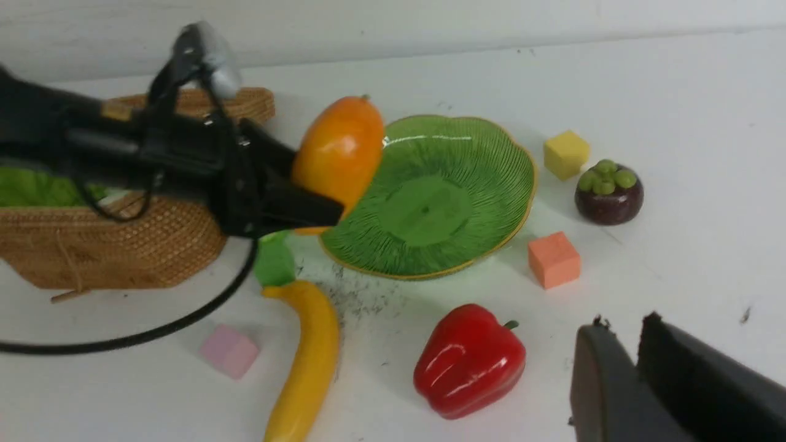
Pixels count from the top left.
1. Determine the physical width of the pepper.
around 3.3 inches
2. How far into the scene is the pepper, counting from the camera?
around 16.9 inches
